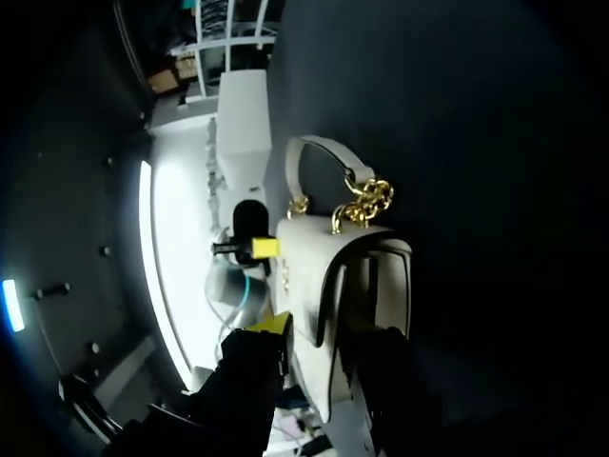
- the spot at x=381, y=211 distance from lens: 118 millimetres
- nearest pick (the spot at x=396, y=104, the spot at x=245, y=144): The spot at x=396, y=104
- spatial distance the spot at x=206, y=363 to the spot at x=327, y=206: 3640 millimetres
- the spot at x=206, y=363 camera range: 2515 millimetres
